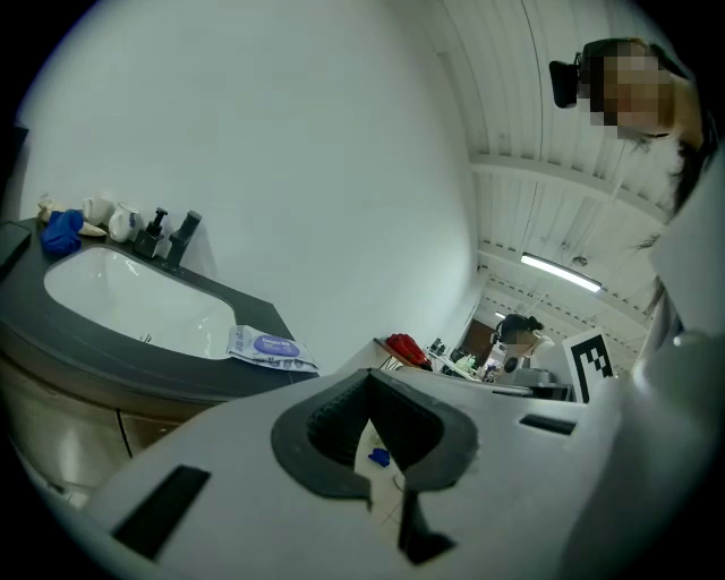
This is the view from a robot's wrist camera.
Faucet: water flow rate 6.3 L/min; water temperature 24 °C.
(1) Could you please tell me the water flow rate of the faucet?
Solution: The faucet's water flow rate is 6.3 L/min.
(2) I'm trying to tell which is farther from the camera, point column 460, row 195 or the pack seen at column 270, row 348. Answer in a sentence.
Solution: Point column 460, row 195 is further.
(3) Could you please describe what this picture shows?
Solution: This wide-angle view shows a dark countertop with a white sink, a faucet and a soft pack beside it, with a pale gripper in front, people to the right, and a white wall and ceiling above.
(4) Could you estimate how far point column 376, row 170 is from the camera (m)? Answer in a sentence.
Solution: That's 0.791 m.
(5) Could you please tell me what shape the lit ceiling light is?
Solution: The lit ceiling light is a long, narrow bar.
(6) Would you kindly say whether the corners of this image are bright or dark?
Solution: The corners of the image are dark, with black areas around the curved edge of the view.
(7) Which is nearer to us in this shot, point column 475, row 322 or point column 342, row 233? Answer in a sentence.
Solution: Point column 342, row 233 is in front.
